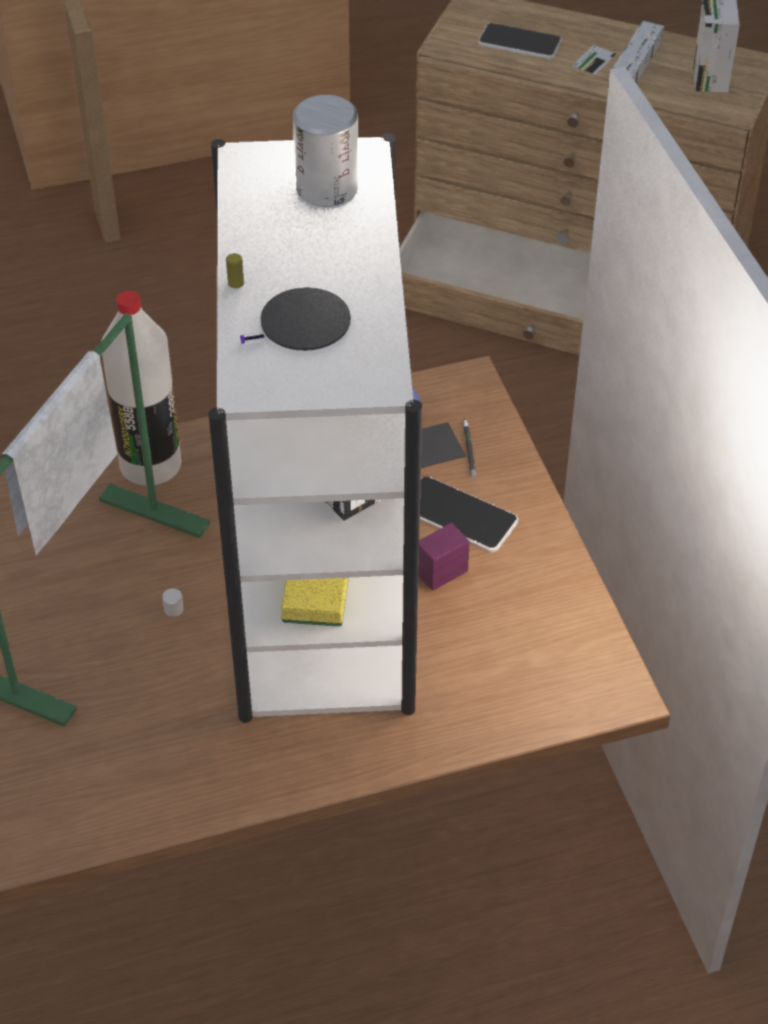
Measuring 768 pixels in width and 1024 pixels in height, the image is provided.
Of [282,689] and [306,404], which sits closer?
[306,404]

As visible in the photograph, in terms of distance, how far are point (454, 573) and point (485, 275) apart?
1.663 m

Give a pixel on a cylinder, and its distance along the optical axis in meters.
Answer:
(172,602), 2.430 meters

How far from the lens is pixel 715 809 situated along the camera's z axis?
107.29 inches

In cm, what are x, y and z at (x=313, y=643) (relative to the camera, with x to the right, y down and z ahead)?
(-8.5, 15.9, 224.0)

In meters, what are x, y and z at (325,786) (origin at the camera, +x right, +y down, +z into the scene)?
(-0.072, 0.337, 2.274)

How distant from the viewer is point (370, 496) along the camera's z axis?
2.047 m

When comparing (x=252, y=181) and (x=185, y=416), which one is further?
(x=185, y=416)

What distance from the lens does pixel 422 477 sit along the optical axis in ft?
8.556

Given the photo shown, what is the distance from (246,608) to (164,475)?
39.4 cm

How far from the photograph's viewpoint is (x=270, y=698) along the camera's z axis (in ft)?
7.708

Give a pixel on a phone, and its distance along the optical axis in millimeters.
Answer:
(465, 514), 2561 millimeters

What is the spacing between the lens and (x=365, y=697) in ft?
7.712

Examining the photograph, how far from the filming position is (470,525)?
254.8 cm

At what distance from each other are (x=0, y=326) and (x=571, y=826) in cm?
167.4

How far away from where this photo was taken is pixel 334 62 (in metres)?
4.229

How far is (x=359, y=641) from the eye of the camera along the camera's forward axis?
88.26 inches

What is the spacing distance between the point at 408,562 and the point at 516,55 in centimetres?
190.1

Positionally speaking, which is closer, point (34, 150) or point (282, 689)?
point (282, 689)
